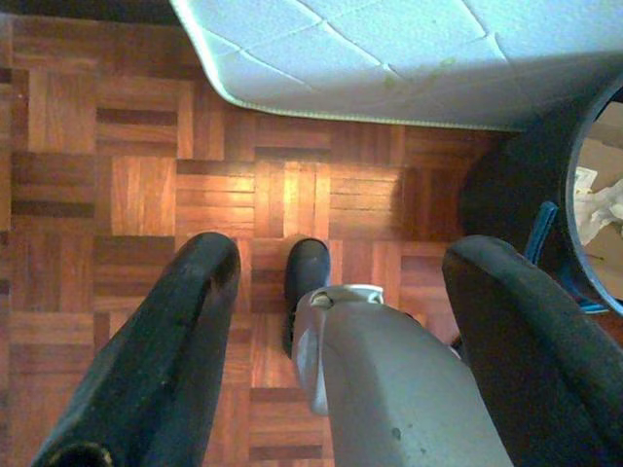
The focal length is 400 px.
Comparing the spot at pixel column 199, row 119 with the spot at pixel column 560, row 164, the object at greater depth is the spot at pixel column 199, row 119.
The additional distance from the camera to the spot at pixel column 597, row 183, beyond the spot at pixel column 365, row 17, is 23.4 centimeters.
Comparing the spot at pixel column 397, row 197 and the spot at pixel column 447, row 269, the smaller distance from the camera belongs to the spot at pixel column 447, row 269.
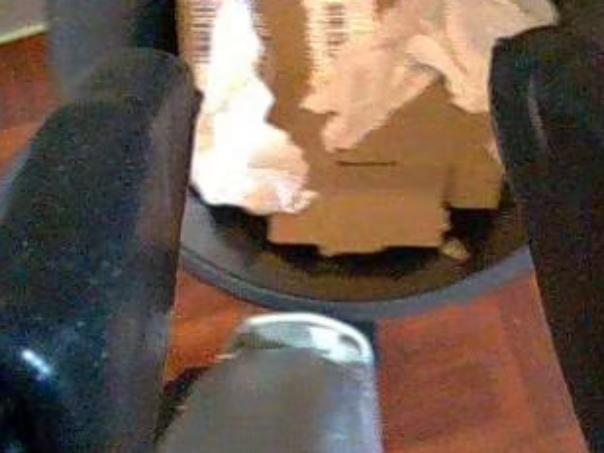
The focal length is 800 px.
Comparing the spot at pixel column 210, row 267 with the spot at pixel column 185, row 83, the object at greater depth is the spot at pixel column 210, row 267.
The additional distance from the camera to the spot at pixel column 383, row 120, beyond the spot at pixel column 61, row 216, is 45.0 centimeters.
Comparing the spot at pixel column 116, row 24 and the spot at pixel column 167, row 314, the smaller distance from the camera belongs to the spot at pixel column 167, row 314.
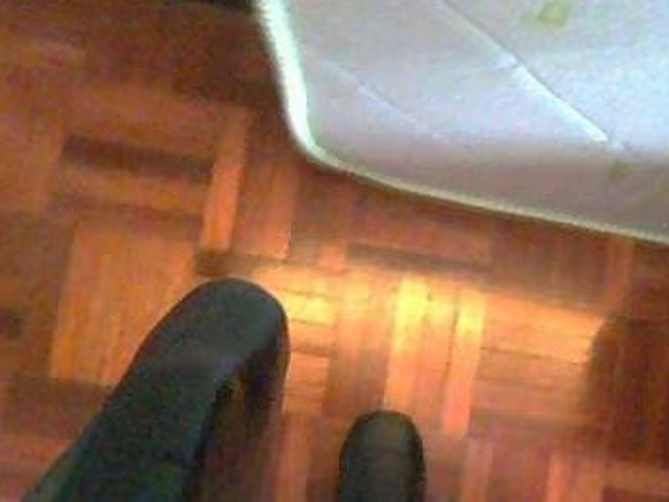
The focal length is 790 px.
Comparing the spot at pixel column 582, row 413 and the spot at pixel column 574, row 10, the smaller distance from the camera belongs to the spot at pixel column 574, row 10.
